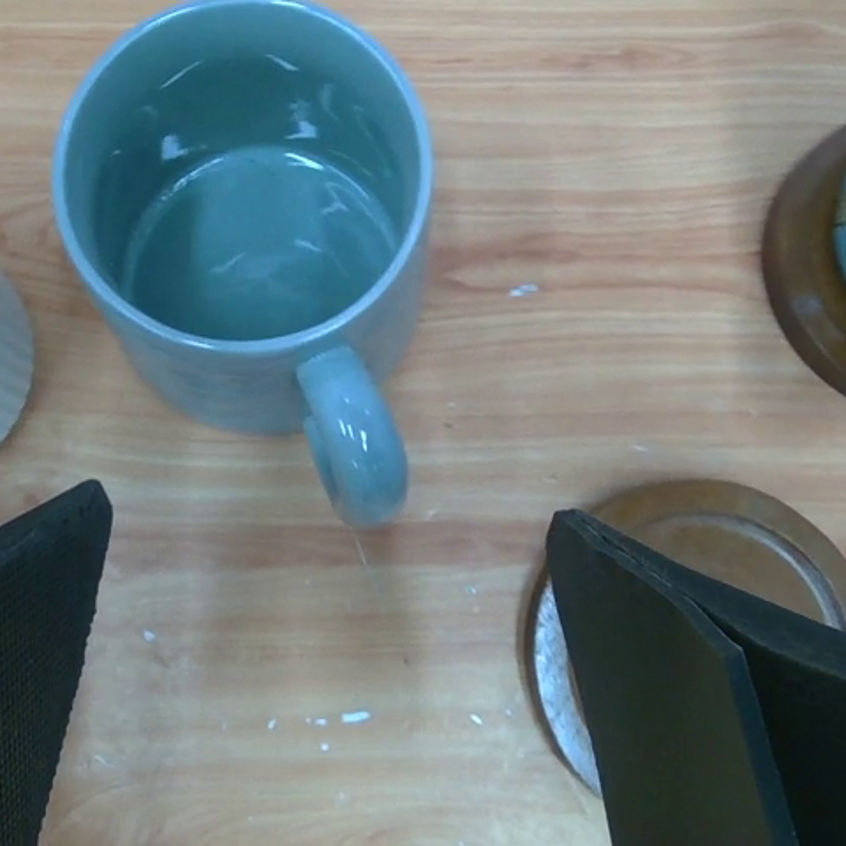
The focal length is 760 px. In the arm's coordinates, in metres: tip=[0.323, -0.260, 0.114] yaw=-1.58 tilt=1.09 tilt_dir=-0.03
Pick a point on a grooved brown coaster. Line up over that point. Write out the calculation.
Grooved brown coaster: pixel (838, 339)
Spot straight below the gripper: (318, 553)
Gap right in the image ~ 0.171 m
Gap up in the image ~ 0.073 m
Image right, in the arm's axes = (cos(yaw), sin(yaw)) = (cos(-1.58), sin(-1.58)) = (-0.009, -1.000)
Image up, in the arm's axes = (-sin(yaw), cos(yaw)) = (1.000, -0.009)
Move = gap right * image right + gap up * image up = 0.171 * (-0.009, -1.000) + 0.073 * (1.000, -0.009) = (0.071, -0.172) m
New position = tip + move = (0.323, -0.260) + (0.071, -0.172) = (0.394, -0.432) m
Length of the move = sqrt(0.071**2 + (-0.172)**2) = 0.186 m
Lined up before moving (within 0.02 m)? 0.186 >= 0.02, so no
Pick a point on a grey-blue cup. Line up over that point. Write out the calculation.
Grey-blue cup: pixel (242, 157)
Spot straight below the gripper: (318, 553)
Gap right in the image ~ -0.029 m
Gap up in the image ~ 0.130 m
Image right, in the arm's axes = (cos(yaw), sin(yaw)) = (cos(-1.58), sin(-1.58)) = (-0.009, -1.000)
Image up, in the arm's axes = (-sin(yaw), cos(yaw)) = (1.000, -0.009)
Move = gap right * image right + gap up * image up = -0.029 * (-0.009, -1.000) + 0.130 * (1.000, -0.009) = (0.130, 0.028) m
New position = tip + move = (0.323, -0.260) + (0.130, 0.028) = (0.453, -0.232) m
Length of the move = sqrt(0.130**2 + 0.028**2) = 0.133 m
Lined up before moving (within 0.02 m)? 0.133 >= 0.02, so no
